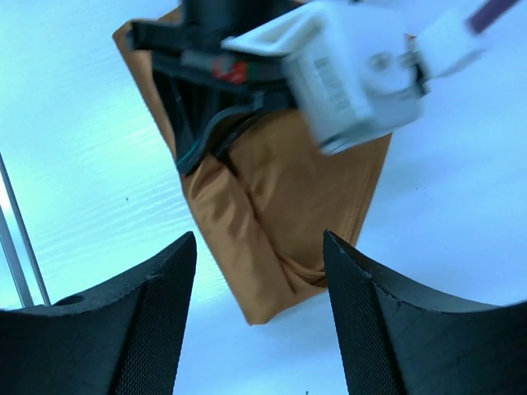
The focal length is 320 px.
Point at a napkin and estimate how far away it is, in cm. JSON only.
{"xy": [289, 214], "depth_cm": 25.9}
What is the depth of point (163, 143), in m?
0.266
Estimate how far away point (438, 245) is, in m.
0.254
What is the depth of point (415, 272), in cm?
25.5
